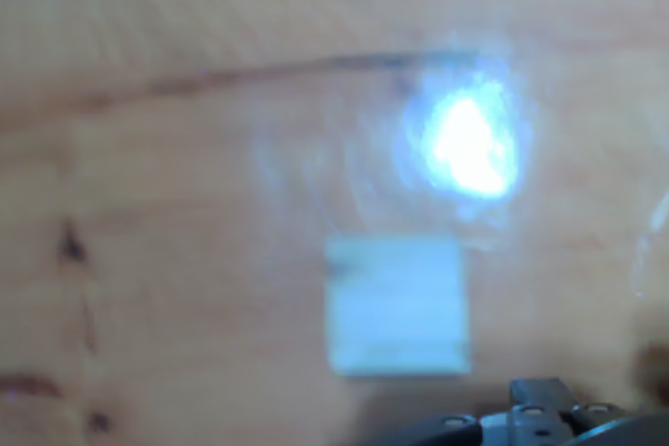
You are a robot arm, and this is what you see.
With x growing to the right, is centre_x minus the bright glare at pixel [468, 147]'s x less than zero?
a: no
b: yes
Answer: b
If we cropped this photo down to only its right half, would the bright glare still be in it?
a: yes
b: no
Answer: a
